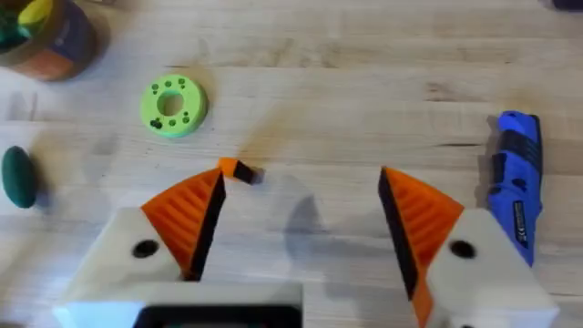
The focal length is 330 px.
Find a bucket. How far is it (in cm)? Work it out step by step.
Position in the image: (56, 54)
Edges: (28, 75), (86, 16)
Size in the image = √((86 - 28)² + (75 - 16)²) = 83 px
Actual size ≈ 11.3 cm
Depth = focal length × actual size / size in the image = 330 × 11.3 / 83 = 44.9 cm
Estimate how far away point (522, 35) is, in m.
0.44
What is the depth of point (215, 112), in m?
0.47
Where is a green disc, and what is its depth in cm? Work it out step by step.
Position in the image: (173, 126)
Edges: (147, 89), (199, 124)
Size in the image = √((199 - 147)² + (124 - 89)²) = 63 px
Actual size ≈ 9.0 cm
Depth = focal length × actual size / size in the image = 330 × 9.0 / 63 = 47.1 cm
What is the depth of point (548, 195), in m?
0.40
